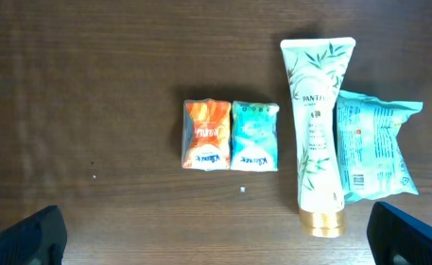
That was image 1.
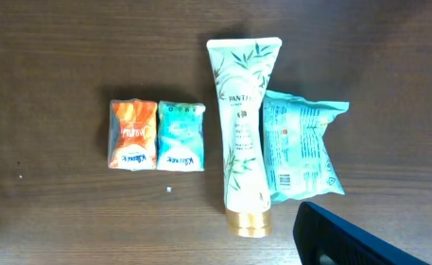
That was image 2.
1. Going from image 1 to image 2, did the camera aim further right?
Yes
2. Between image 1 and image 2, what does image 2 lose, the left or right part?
Left
